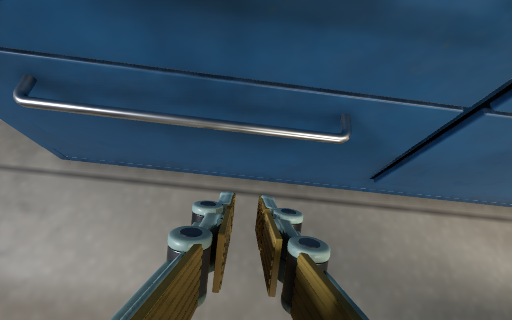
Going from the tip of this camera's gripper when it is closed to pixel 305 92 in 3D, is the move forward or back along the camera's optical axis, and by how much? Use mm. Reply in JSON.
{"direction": "forward", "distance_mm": 68}

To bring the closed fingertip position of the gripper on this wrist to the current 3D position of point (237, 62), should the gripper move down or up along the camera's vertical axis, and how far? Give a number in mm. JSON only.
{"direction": "up", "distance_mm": 140}

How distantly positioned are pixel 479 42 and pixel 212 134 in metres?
0.297

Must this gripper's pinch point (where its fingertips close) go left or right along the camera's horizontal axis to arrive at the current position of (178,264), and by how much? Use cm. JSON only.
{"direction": "left", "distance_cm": 2.1}

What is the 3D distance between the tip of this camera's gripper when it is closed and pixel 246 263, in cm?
32.5

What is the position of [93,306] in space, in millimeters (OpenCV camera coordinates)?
(-284, 256, 427)

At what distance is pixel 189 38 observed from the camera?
21.2cm

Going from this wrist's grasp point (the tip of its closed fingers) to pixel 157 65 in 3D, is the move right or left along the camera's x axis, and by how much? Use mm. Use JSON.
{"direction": "left", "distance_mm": 90}

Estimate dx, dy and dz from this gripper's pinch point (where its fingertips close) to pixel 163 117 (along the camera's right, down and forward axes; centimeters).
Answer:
(-9.2, -9.4, 7.0)

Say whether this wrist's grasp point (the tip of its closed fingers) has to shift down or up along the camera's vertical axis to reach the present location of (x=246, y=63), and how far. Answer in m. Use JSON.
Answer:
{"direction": "up", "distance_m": 0.139}

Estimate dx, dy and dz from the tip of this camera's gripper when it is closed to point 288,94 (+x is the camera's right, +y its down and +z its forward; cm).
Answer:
(4.3, -11.9, 7.3)

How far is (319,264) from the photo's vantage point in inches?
4.48

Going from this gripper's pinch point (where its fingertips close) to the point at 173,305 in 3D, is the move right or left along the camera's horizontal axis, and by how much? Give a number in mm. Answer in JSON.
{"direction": "left", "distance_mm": 20}

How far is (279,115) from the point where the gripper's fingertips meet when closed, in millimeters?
154

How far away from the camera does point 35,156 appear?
528 mm

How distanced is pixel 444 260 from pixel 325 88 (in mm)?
509

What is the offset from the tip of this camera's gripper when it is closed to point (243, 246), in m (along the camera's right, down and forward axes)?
(-0.017, 0.126, 0.298)

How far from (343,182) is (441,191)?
0.213 metres

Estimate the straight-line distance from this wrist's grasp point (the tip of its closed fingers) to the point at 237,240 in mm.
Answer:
324

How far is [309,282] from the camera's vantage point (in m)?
0.101
